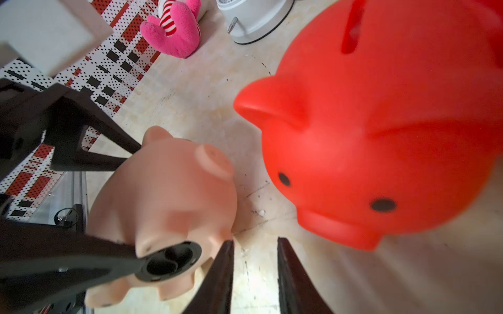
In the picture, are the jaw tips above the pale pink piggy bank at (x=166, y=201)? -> No.
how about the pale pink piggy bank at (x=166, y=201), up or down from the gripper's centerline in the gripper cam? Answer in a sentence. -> In the wrist camera frame, the gripper points at the pale pink piggy bank at (x=166, y=201) by going up.
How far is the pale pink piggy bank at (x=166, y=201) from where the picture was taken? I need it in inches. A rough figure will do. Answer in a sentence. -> The depth of the pale pink piggy bank at (x=166, y=201) is 4 inches.
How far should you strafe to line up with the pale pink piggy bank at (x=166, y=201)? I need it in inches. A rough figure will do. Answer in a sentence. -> Centering the tool tip on the pale pink piggy bank at (x=166, y=201) calls for a sideways translation of 2 inches to the left.
